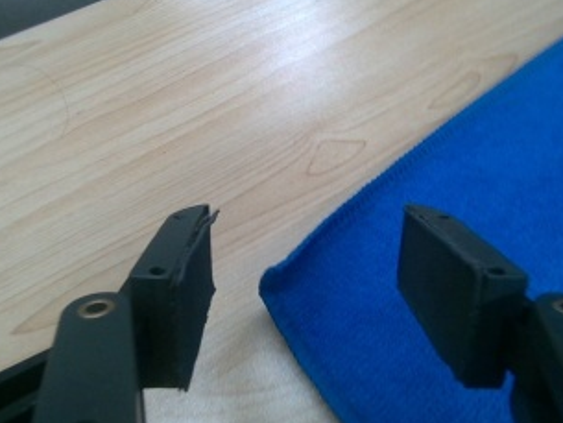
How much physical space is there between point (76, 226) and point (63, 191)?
0.021 metres

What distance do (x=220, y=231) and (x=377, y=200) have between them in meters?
0.063

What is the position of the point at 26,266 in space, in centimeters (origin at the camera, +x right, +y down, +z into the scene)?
(-10.0, 2.2, 15.1)

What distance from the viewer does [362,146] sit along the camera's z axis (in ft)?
0.586

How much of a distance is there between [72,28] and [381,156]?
19.7 cm

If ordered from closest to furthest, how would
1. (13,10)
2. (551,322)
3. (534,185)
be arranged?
(551,322) → (534,185) → (13,10)

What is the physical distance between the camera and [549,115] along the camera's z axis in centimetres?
18.3

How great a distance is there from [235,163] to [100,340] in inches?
4.86

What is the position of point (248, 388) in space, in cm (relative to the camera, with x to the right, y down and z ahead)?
(-1.1, 5.7, 12.7)

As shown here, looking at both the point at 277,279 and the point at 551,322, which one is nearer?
the point at 551,322

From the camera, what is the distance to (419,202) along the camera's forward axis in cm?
16.0

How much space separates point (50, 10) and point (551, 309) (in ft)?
5.218

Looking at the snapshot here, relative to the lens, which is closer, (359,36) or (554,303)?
(554,303)

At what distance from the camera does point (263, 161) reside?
17.6cm

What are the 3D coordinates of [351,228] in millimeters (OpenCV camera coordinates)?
(26, 6, 154)

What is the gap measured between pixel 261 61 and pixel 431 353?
16.0cm

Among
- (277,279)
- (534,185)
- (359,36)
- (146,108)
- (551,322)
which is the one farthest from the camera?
(359,36)

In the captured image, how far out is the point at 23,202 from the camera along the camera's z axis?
168 mm

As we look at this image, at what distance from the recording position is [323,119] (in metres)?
0.188

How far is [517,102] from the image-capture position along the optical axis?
18.8cm

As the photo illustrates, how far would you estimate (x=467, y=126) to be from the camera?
0.180m

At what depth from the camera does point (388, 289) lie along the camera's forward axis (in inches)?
5.57
